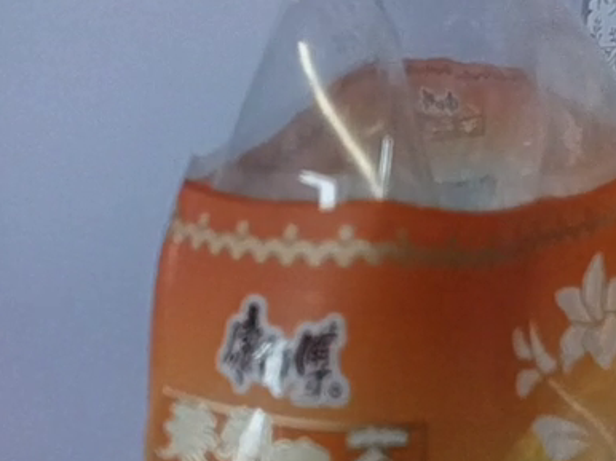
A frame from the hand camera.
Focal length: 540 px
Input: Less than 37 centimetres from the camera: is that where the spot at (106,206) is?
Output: no
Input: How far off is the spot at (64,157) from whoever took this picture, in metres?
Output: 0.573 metres
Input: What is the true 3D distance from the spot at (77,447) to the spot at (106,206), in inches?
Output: 11.9 inches
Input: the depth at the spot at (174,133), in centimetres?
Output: 58.9 centimetres
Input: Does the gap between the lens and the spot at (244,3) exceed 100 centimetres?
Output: no
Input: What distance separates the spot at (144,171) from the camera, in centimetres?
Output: 58.9 centimetres
